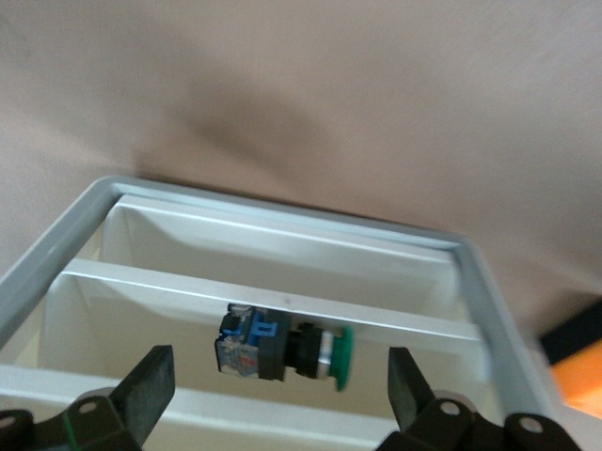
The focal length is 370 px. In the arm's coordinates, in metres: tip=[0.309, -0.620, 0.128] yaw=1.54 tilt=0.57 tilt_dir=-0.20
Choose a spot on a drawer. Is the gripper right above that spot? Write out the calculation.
Drawer: at (264, 254)
Going straight down, the gripper lands at: (308, 199)
Error right in the picture ≈ -0.032 m
Error up in the picture ≈ -0.036 m
Picture right, in the arm's axes = (cos(yaw), sin(yaw)) = (cos(1.54), sin(1.54)) = (0.031, 1.000)
Picture up, in the arm's axes = (-sin(yaw), cos(yaw)) = (-1.000, 0.031)
Move = error right × picture right + error up × picture up = -0.032 × (0.031, 1.000) + (-0.036) × (-1.000, 0.031) = (0.035, -0.033) m
Target = tip + move = (0.309, -0.620) + (0.035, -0.033) = (0.344, -0.653) m
Distance to move = √(0.035² + (-0.033)²) = 0.048 m
Lined up (within 0.02 m)? 0.048 ≥ 0.02, so no
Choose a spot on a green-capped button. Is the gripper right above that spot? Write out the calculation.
Green-capped button: at (282, 349)
Going straight down, the gripper lands at: (308, 199)
Error right in the picture ≈ -0.005 m
Error up in the picture ≈ -0.028 m
Picture right, in the arm's axes = (cos(yaw), sin(yaw)) = (cos(1.54), sin(1.54)) = (0.031, 1.000)
Picture up, in the arm's axes = (-sin(yaw), cos(yaw)) = (-1.000, 0.031)
Move = error right × picture right + error up × picture up = -0.005 × (0.031, 1.000) + (-0.028) × (-1.000, 0.031) = (0.028, -0.006) m
Target = tip + move = (0.309, -0.620) + (0.028, -0.006) = (0.337, -0.626) m
Distance to move = √(0.028² + (-0.006)²) = 0.029 m
Lined up (within 0.02 m)? 0.029 ≥ 0.02, so no
